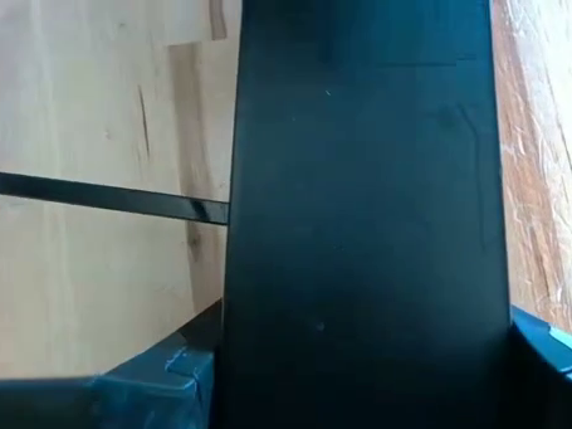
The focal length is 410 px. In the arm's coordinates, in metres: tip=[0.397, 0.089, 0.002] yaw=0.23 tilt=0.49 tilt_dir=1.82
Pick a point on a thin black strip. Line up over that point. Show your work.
Thin black strip: pixel (66, 193)
Going straight down, the gripper lands at: (352, 296)
Error right in the picture ~ -0.089 m
Error up in the picture ~ 0.031 m
Picture right, in the arm's axes = (cos(yaw), sin(yaw)) = (cos(0.23), sin(0.23)) = (0.974, 0.228)
Picture up, in the arm's axes = (-sin(yaw), cos(yaw)) = (-0.228, 0.974)
Move = error right * picture right + error up * picture up = -0.089 * (0.974, 0.228) + 0.031 * (-0.228, 0.974) = (-0.094, 0.010) m
Goal = tip + move = (0.397, 0.089) + (-0.094, 0.010) = (0.303, 0.099) m
Length of the move = sqrt((-0.094)**2 + 0.010**2) = 0.095 m
Lined up before the move (within 0.02 m)? 0.095 >= 0.02, so no
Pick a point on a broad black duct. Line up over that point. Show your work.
Broad black duct: pixel (366, 214)
Going straight down, the gripper lands at: (352, 296)
Error right in the picture ~ -0.001 m
Error up in the picture ~ 0.016 m
Picture right, in the arm's axes = (cos(yaw), sin(yaw)) = (cos(0.23), sin(0.23)) = (0.974, 0.228)
Picture up, in the arm's axes = (-sin(yaw), cos(yaw)) = (-0.228, 0.974)
Move = error right * picture right + error up * picture up = -0.001 * (0.974, 0.228) + 0.016 * (-0.228, 0.974) = (-0.005, 0.015) m
Goal = tip + move = (0.397, 0.089) + (-0.005, 0.015) = (0.392, 0.104) m
Length of the move = sqrt((-0.005)**2 + 0.015**2) = 0.016 m
Lined up before the move (within 0.02 m)? 0.016 < 0.02, so yes
